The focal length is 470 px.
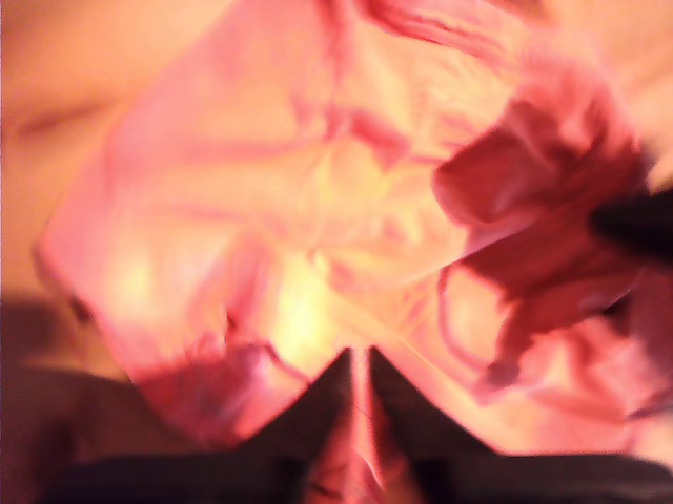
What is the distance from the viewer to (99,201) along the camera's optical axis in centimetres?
20.1

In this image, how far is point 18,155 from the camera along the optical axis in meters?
0.20

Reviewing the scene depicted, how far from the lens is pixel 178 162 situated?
21.1cm

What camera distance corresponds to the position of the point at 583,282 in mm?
244

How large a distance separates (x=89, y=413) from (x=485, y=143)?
0.735 feet

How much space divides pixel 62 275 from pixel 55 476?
8.0cm

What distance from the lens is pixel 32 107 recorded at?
198 mm

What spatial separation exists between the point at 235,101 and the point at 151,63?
3.8cm

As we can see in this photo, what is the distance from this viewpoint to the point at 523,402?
0.25 metres

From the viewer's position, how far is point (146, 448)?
0.20 meters

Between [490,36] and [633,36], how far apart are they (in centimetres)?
9.4

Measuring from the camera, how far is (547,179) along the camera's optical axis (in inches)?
10.22

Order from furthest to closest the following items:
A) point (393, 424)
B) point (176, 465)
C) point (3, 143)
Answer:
point (3, 143), point (393, 424), point (176, 465)

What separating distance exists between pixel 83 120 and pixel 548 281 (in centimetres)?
23.2

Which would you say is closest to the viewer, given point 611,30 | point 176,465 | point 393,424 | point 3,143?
point 176,465

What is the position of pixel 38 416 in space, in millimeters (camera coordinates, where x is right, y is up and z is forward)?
(-124, -62, 190)

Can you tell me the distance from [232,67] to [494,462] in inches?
8.30

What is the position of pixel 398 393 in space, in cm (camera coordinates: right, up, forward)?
(1.1, -2.8, 10.1)

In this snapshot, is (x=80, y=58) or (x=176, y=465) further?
(x=80, y=58)

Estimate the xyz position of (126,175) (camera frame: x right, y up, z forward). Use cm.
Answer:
(-9.5, 3.7, 20.5)

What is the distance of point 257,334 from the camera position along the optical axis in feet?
0.70

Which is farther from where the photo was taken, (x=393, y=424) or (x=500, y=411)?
(x=500, y=411)

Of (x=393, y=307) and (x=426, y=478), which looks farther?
(x=393, y=307)
